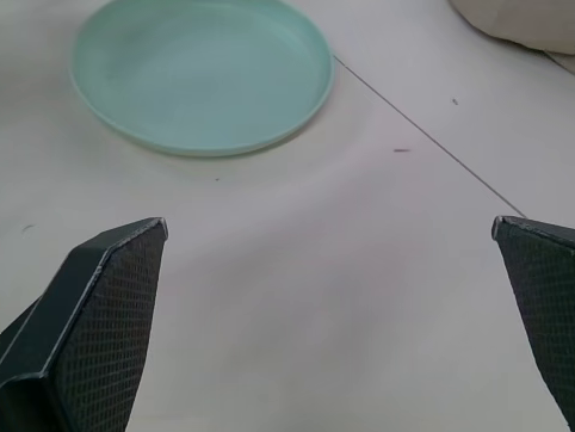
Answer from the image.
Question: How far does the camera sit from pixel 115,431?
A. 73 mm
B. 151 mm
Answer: A.

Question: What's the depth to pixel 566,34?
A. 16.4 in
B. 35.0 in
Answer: A.

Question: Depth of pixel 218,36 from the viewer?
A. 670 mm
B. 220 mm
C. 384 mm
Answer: C.

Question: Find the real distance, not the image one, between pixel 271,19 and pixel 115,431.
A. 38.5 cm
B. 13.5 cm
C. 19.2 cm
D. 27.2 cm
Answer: A.

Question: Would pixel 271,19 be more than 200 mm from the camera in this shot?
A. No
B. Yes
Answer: B.

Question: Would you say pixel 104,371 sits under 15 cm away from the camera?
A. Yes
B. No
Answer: A.

